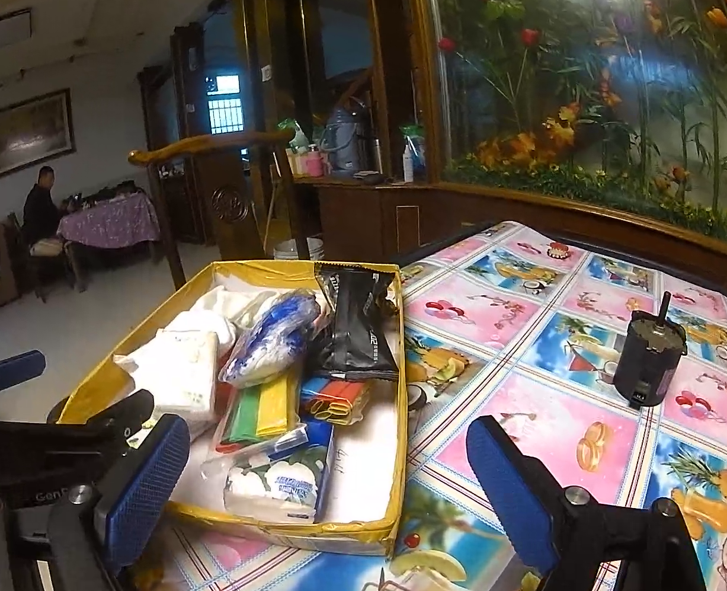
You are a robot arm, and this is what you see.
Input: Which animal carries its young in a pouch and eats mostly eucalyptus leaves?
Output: The koala
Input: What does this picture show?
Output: A gripper is held over a table with a colourful tablecloth, where a yellow-edged box of small packages sits near a black cylindrical object.
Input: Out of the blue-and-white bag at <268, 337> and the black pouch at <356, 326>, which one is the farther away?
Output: the black pouch
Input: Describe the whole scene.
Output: In the foreground, black and blue gripper fingers face a table covered with a bright patterned cloth, with an open box of assorted packets and a black cylinder on it. Behind the table are a wooden chair and a large wood-framed panel showing flowers and greenery. Further back on the left, a person in dark clothing sits beside another table with a purple cloth.
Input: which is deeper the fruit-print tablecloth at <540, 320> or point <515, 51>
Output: point <515, 51>
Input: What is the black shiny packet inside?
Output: The yellow-edged box
